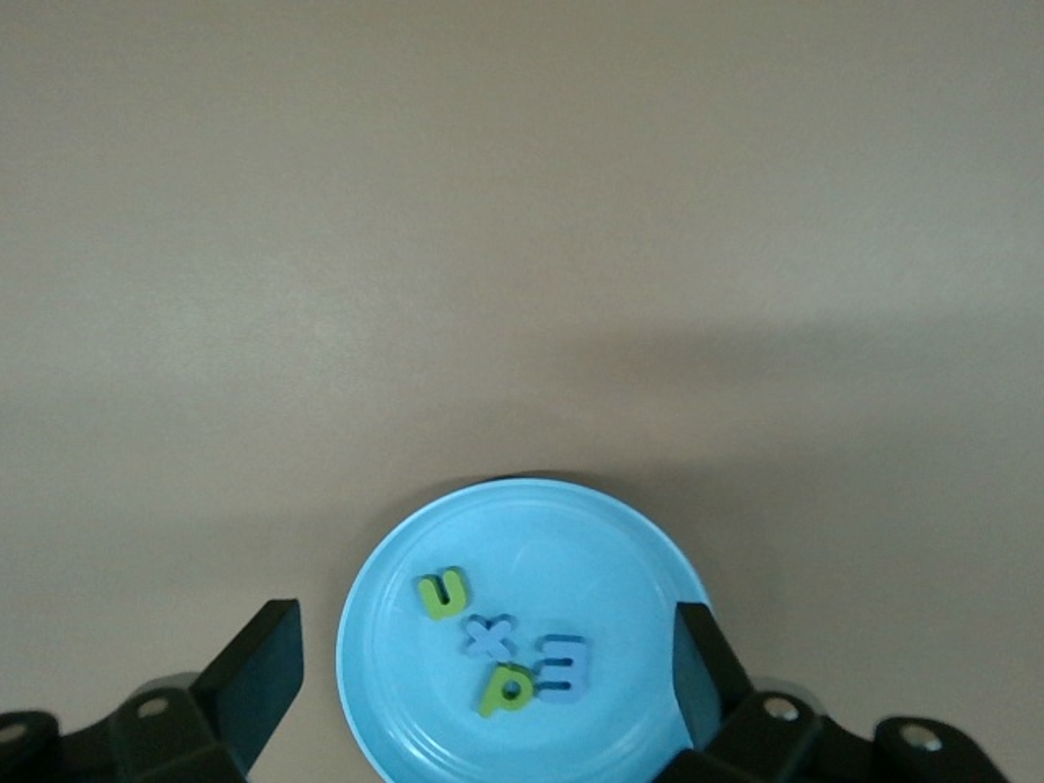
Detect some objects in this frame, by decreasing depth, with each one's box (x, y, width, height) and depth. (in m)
- blue letter X: [465, 615, 47, 49], 0.347 m
- blue plate: [336, 480, 372, 303], 0.346 m

